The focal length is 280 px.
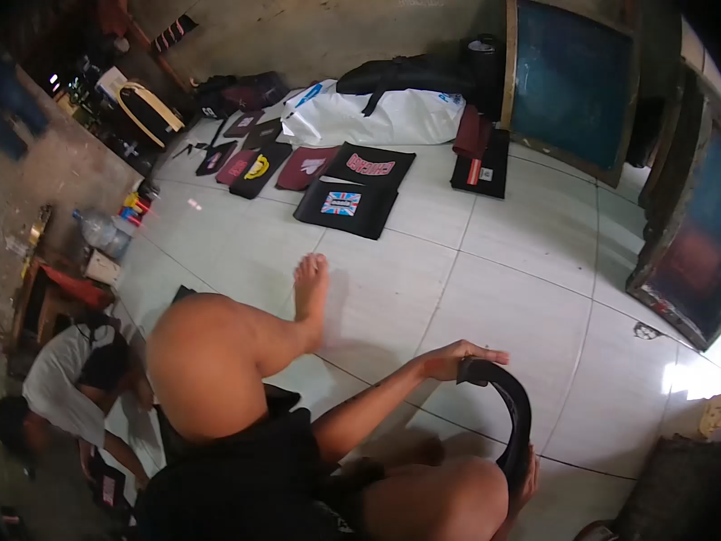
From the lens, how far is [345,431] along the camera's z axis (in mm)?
362

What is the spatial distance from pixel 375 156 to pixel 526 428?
2.854 feet

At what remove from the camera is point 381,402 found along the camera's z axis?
40.3 centimetres

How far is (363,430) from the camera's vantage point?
14.85 inches

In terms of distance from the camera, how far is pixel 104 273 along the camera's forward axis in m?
1.064

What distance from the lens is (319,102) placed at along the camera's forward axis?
3.036 ft

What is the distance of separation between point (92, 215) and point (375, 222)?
1691 mm

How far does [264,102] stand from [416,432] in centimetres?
160.9

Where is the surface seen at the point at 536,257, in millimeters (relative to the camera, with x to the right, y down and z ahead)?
(454, -35, 608)

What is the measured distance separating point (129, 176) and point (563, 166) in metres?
2.120

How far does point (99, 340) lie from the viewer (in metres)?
0.638

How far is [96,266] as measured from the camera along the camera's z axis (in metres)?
1.008

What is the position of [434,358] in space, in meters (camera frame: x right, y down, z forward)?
(0.128, 0.149, 0.449)

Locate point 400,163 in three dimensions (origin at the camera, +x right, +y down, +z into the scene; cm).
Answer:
(13.2, -34.3, 83.9)

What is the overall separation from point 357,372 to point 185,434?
0.476 metres

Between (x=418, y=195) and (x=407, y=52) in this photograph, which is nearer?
(x=418, y=195)

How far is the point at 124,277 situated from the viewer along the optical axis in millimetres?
1138

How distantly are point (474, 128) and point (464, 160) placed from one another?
130 millimetres

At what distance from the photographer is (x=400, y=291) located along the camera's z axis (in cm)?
70.1
